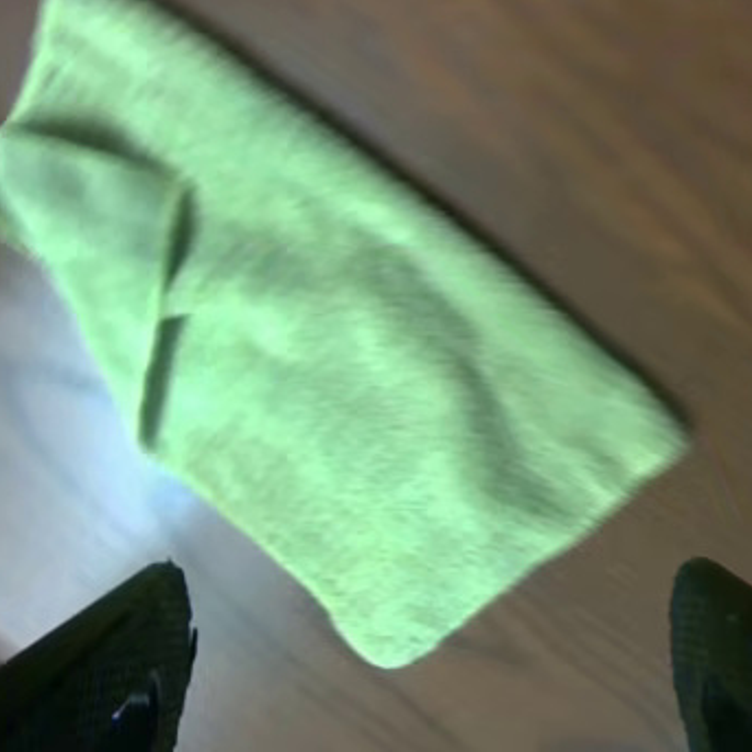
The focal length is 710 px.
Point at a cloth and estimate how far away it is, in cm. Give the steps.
Position in the image: (371, 397)
Edge pixels: (30, 69), (544, 560)
Apparent size = √((544 − 30)² + (560 − 69)²) = 711 px
Actual size ≈ 30.9 cm
Depth = focal length × actual size / apparent size = 710 × 30.9 / 711 = 30.9 cm
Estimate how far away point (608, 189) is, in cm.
27.8
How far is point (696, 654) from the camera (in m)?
0.086
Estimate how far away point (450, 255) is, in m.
0.292
